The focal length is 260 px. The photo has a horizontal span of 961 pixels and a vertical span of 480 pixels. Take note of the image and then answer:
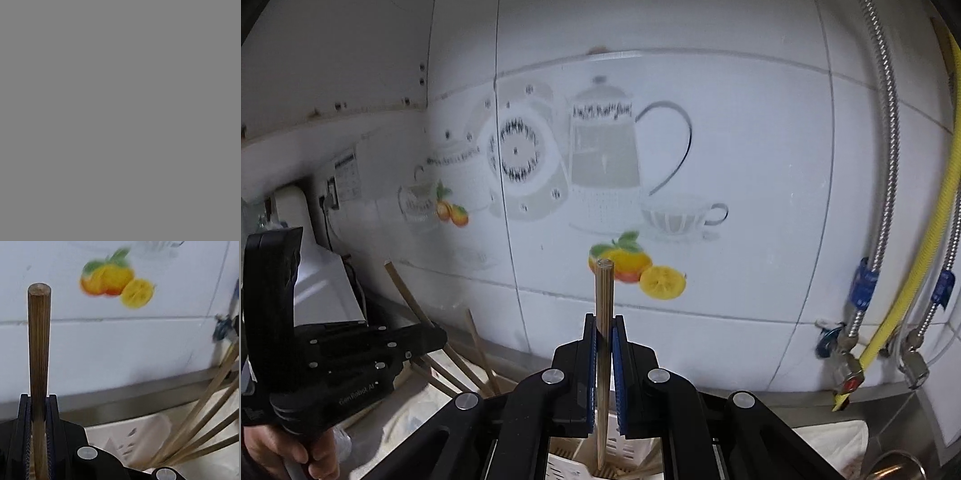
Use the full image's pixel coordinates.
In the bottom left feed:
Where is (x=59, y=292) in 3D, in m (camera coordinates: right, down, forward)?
(-0.057, -0.068, 0.242)

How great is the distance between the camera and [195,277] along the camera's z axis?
0.330m

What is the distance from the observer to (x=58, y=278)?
9.13 inches

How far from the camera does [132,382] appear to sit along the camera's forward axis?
39.0 centimetres

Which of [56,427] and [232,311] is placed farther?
[232,311]

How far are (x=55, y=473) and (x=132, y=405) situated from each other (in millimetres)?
315

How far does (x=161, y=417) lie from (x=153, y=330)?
115 millimetres

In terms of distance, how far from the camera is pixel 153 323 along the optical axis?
1.106 ft

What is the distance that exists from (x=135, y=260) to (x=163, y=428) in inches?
7.68

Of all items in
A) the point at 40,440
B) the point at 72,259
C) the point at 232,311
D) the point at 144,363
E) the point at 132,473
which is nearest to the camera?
the point at 132,473

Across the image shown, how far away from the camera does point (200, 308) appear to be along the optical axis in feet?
1.224

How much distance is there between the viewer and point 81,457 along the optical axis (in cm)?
8.0

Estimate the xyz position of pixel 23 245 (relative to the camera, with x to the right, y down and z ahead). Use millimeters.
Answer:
(-79, -101, 195)

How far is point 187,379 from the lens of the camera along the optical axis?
1.456 ft

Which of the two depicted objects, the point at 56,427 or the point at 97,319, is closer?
the point at 56,427

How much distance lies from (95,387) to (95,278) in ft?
0.517

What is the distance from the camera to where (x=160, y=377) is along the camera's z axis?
1.380 feet
